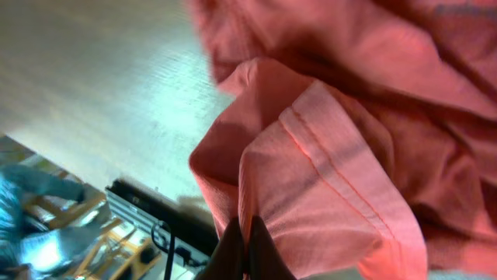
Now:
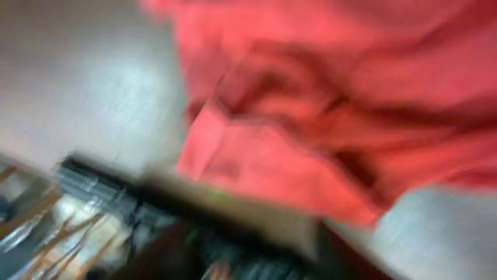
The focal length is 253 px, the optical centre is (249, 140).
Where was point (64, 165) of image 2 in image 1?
[112, 189]
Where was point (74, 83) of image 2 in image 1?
[116, 123]
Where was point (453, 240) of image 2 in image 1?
out of view
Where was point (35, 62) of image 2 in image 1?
[84, 103]
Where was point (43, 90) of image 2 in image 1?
[93, 126]
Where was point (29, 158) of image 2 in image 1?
[87, 177]
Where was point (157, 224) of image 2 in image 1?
[192, 254]
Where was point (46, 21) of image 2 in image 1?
[91, 70]
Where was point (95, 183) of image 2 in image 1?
[138, 209]
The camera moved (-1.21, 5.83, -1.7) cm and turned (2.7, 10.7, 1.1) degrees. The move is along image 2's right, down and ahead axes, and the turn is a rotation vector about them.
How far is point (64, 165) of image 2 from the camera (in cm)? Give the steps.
Same point in image 1: (112, 189)
Lens distortion: small
With the camera's turn undone = (112, 189) rotated by (-2.7, -10.7, -1.1) degrees = (42, 213)
Shift in y = 213 - 165 = 48 px
Pixels from centre = 213 - 140 = 73 px
Depth = (focal length * move down - pixels from centre * move ahead) / shift = (253 * 5.83 - 73 * (-1.7)) / 48 = (1474.99 - (-124.1)) / 48 = 1599.09 / 48 = 33.3 cm
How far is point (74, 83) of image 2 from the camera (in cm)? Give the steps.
Same point in image 1: (116, 123)
Lens distortion: small
With the camera's turn undone = (116, 123) rotated by (-2.7, -10.7, -1.1) degrees = (48, 137)
Shift in y = 137 - 83 = 54 px
Pixels from centre = 137 - 140 = -3 px
Depth = (focal length * move down - pixels from centre * move ahead) / shift = (253 * 5.83 - (-3) * (-1.7)) / 54 = (1474.99 - 5.1) / 54 = 1469.89 / 54 = 27.2 cm
